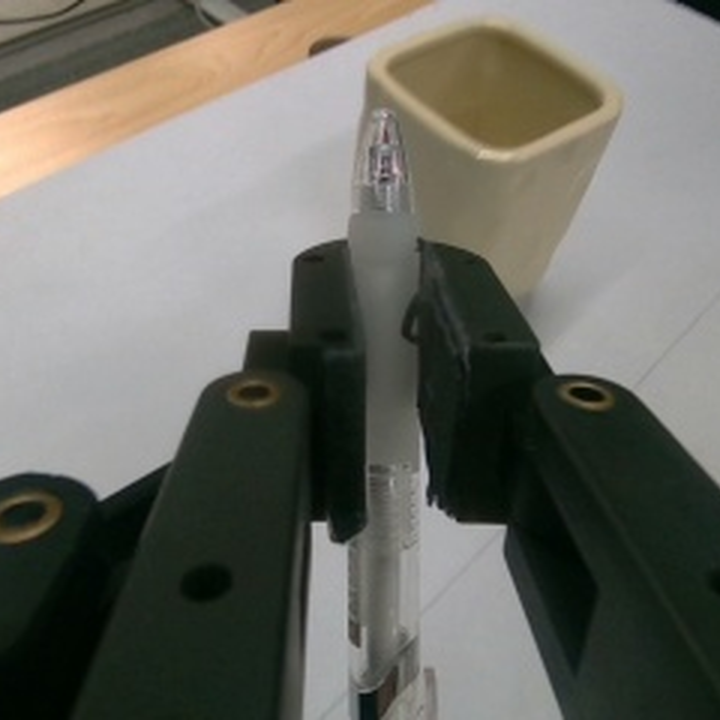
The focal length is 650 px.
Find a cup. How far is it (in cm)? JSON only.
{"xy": [508, 112], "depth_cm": 29.2}
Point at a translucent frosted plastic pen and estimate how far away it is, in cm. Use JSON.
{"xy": [379, 226], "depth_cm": 10.0}
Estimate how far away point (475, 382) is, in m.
0.084
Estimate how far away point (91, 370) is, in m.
0.288
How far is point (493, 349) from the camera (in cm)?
8.3
